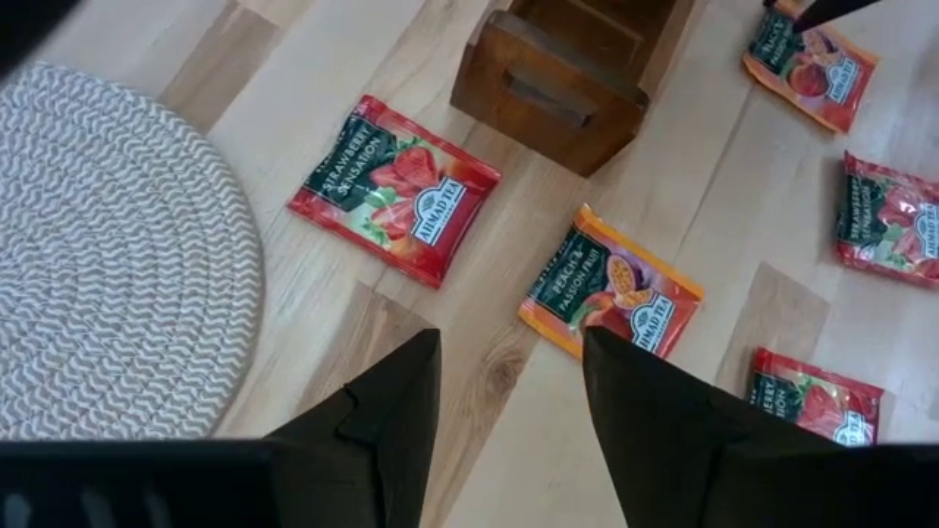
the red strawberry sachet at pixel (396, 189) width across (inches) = 2.8
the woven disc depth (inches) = 7.4
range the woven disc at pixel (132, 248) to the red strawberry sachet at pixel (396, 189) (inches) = 4.3
